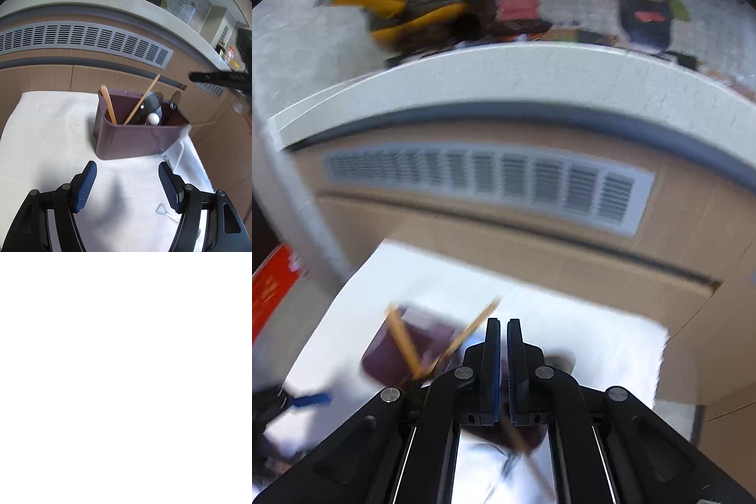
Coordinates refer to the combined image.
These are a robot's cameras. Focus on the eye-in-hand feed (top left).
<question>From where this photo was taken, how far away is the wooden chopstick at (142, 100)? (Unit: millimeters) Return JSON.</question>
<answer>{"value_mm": 224}</answer>
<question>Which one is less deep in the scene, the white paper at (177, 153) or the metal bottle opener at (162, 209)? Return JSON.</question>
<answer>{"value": "metal bottle opener"}</answer>
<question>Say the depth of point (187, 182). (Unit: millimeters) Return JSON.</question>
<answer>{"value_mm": 248}</answer>
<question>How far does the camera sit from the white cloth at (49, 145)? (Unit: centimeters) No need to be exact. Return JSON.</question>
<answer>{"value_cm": 20}</answer>
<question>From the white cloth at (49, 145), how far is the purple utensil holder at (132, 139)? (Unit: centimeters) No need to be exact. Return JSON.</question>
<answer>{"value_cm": 17}</answer>
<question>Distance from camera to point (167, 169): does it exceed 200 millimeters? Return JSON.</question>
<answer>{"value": false}</answer>
